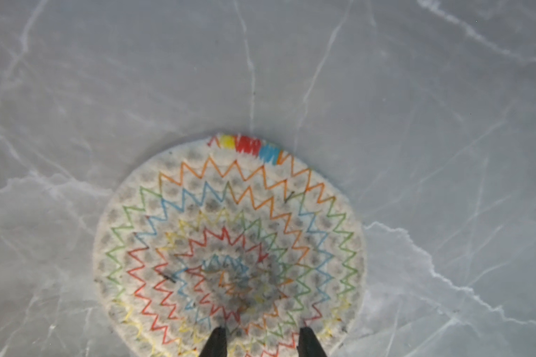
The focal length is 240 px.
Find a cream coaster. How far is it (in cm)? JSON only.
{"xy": [229, 227], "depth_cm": 8.7}
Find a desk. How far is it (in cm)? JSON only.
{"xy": [46, 109], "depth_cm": 8.2}
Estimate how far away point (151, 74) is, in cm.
8.1
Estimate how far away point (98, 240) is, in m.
0.090
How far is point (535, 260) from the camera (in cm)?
10.3
